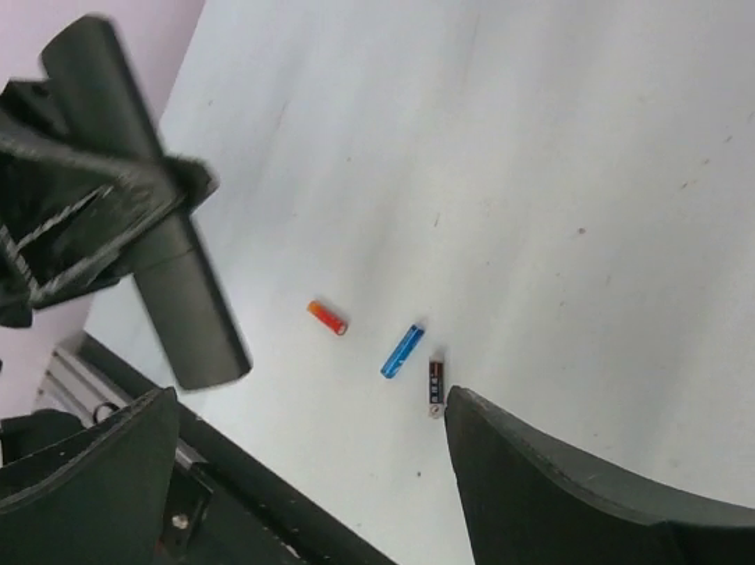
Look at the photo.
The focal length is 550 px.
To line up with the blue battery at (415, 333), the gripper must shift right.
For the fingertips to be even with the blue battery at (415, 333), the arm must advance 166 millimeters.
